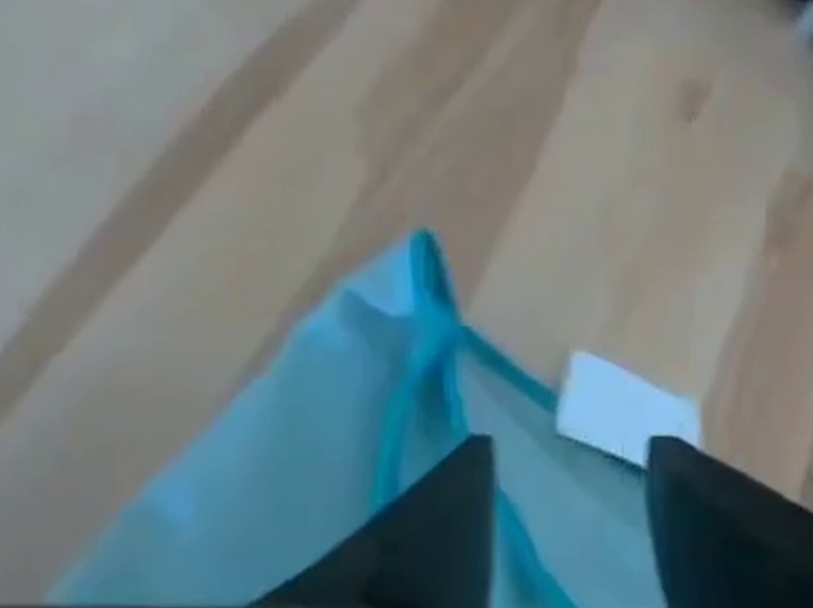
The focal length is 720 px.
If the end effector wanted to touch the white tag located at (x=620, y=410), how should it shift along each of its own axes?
27 mm to the right / 48 mm down / 116 mm forward
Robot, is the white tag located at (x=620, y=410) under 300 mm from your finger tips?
Yes
